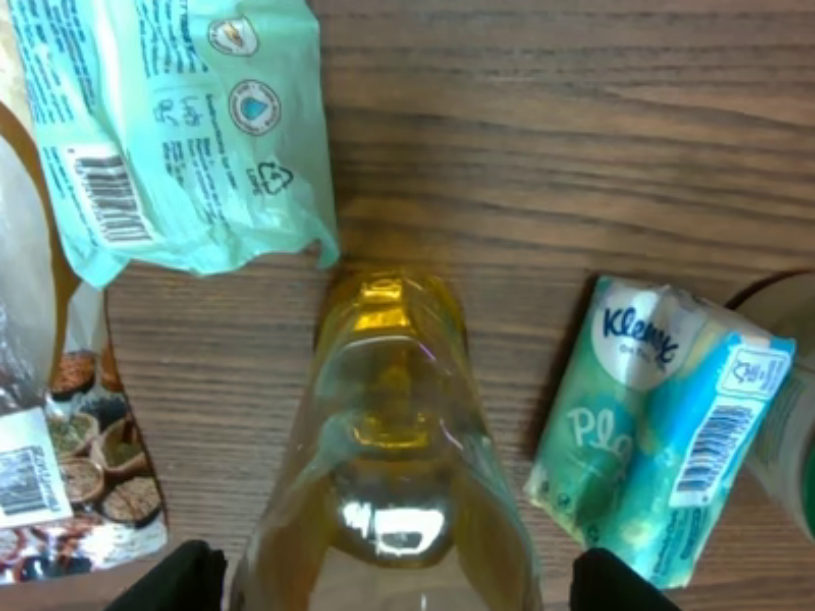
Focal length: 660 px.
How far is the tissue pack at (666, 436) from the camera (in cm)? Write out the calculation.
Physical span ~ 5.1 cm
Edges: (562, 388), (739, 470)
Apparent span = sqrt((739 - 562)**2 + (470 - 388)**2) = 195 px
Distance from the camera = focal length * physical span / apparent span = 660 * 5.1 / 195 = 17.3 cm
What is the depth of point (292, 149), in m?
0.164
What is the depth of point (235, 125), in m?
0.157
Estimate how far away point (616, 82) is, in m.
0.183
